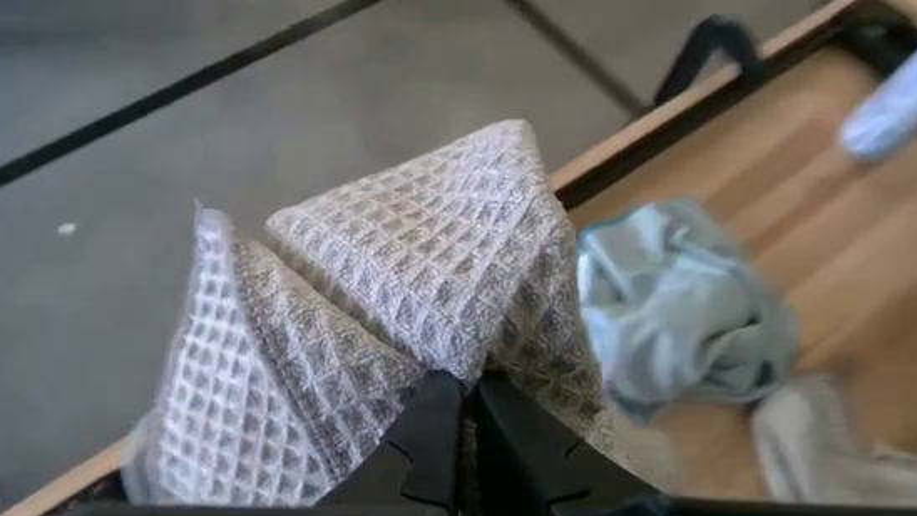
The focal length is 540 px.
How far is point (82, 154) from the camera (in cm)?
161.8
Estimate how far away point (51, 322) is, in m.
1.405
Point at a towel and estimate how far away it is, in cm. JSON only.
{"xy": [691, 327], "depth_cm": 40.6}
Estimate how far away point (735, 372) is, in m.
0.434
